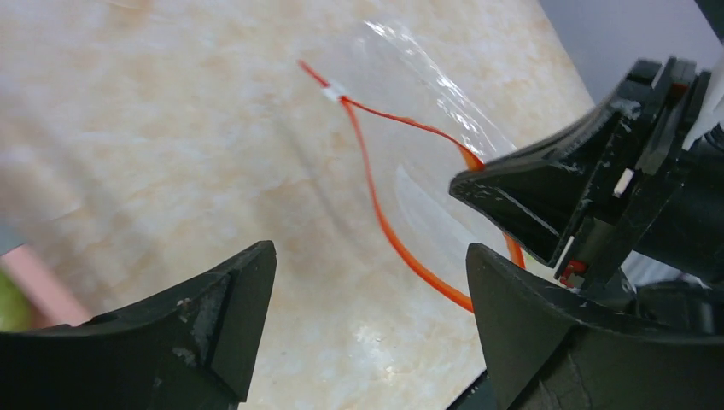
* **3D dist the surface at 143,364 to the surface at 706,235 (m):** 0.194
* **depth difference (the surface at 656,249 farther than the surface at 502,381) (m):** 0.051
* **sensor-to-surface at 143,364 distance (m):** 0.065
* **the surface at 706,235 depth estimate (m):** 0.146
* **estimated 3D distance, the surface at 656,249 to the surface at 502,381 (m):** 0.106
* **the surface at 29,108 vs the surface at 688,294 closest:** surface at 29,108
